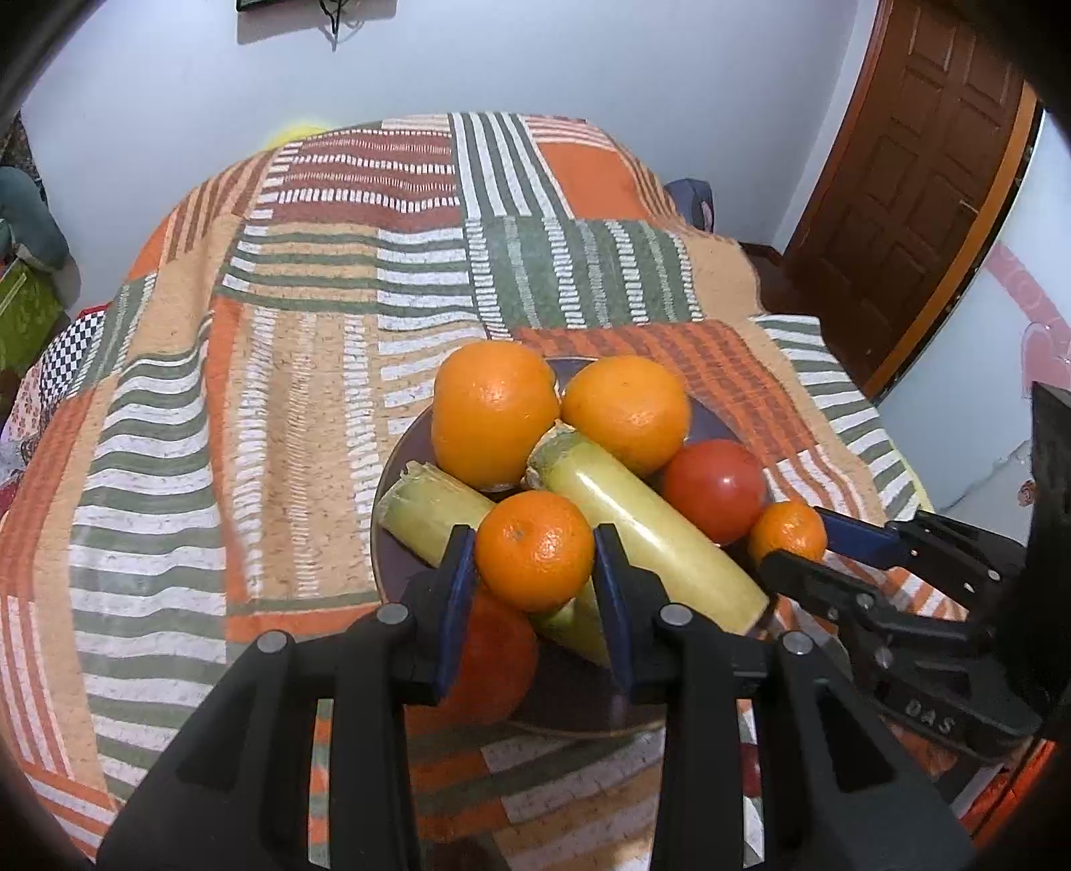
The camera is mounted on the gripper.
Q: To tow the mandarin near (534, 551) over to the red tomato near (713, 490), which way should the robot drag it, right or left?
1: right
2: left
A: 1
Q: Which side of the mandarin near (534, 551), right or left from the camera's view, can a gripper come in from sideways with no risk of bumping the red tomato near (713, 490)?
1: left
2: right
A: 1
